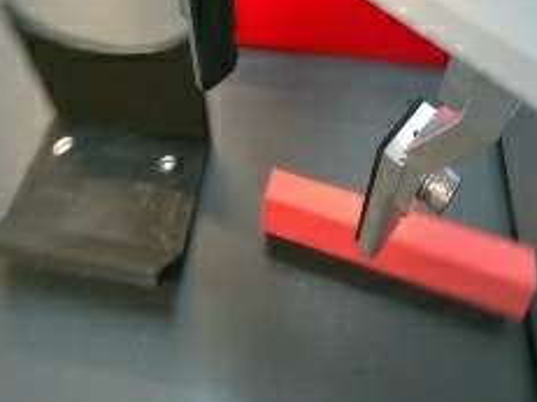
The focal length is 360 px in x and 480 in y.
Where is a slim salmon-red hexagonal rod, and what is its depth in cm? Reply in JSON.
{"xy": [489, 273], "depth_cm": 19.2}
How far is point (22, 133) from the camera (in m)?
0.268
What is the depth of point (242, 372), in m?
0.198
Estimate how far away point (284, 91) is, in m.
0.288
